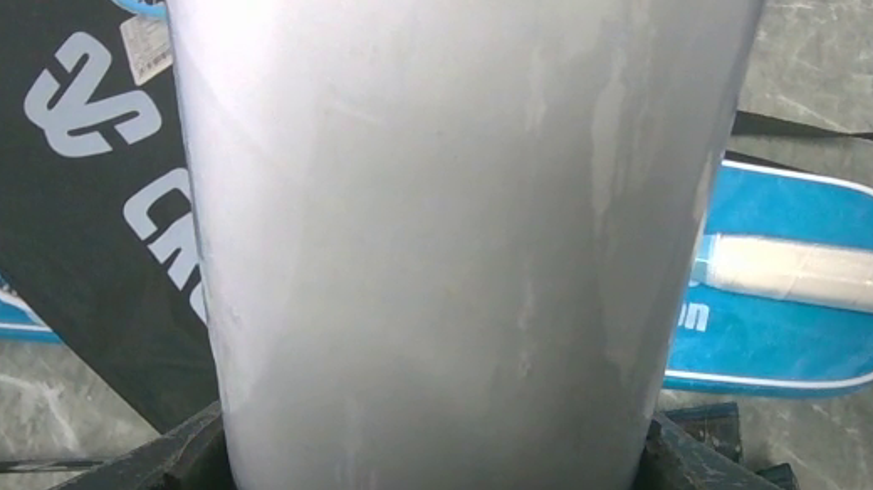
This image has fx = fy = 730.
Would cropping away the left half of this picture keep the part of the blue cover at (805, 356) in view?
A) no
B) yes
B) yes
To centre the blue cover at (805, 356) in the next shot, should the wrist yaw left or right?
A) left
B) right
B) right
